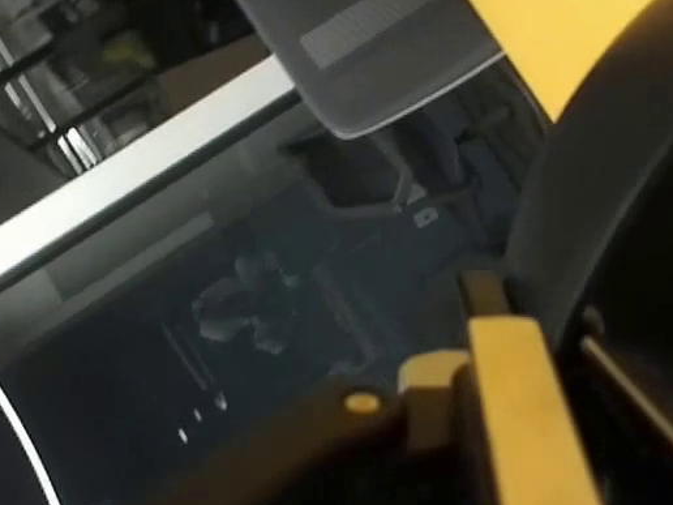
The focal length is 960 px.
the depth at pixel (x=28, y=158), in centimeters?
447.5 cm
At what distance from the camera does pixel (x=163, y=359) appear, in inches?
127.6 in
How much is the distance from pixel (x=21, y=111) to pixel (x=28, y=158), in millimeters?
232 mm
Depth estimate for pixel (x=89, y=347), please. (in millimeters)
3201 mm
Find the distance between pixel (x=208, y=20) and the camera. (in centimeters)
437.2 cm
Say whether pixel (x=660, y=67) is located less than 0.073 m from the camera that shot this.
no
